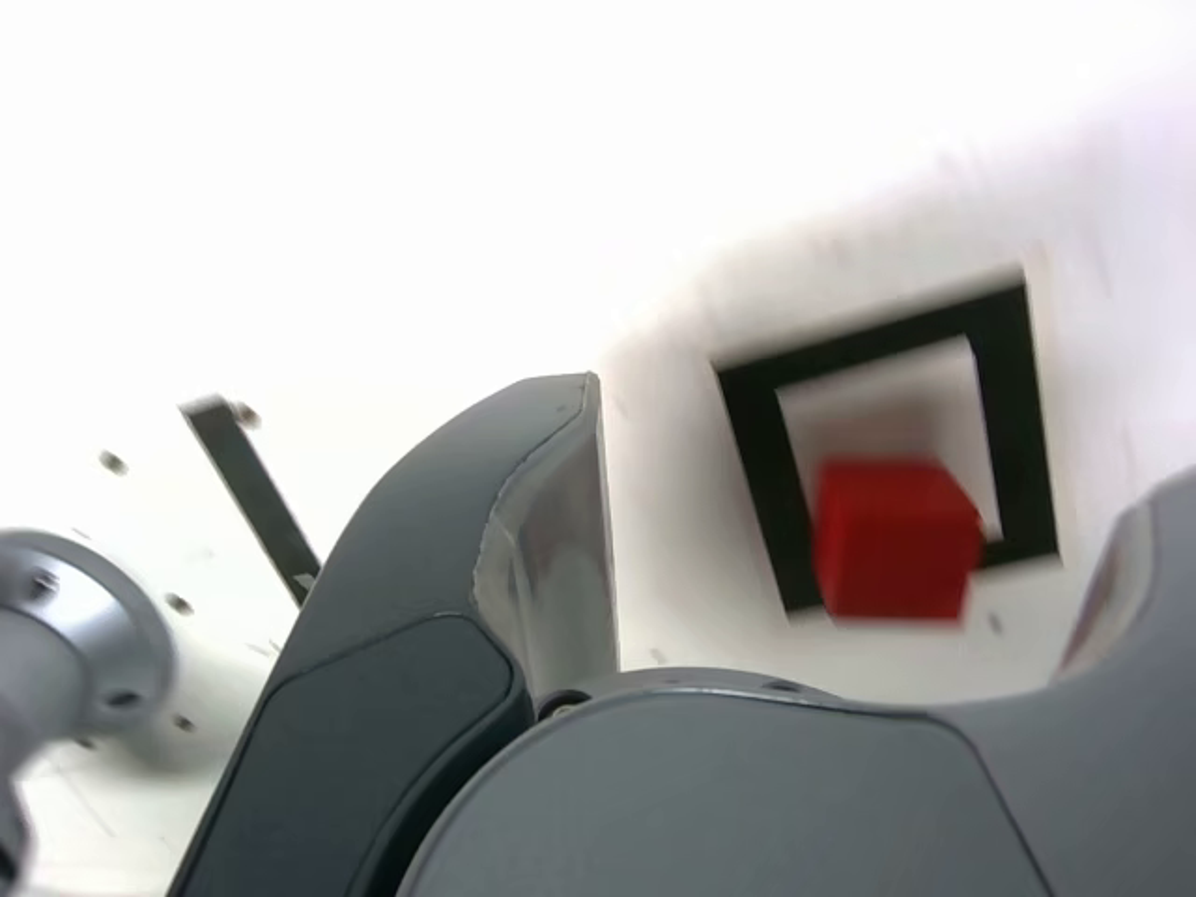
Is the red cube at (899, 537) more than 30 mm wide, edge to edge? Answer yes or no. Yes
The red cube at (899, 537) and the narrow black strip at (210, 415): which is further from the camera? Answer in a sentence. Of the two, the red cube at (899, 537) and the narrow black strip at (210, 415), the farther is the narrow black strip.
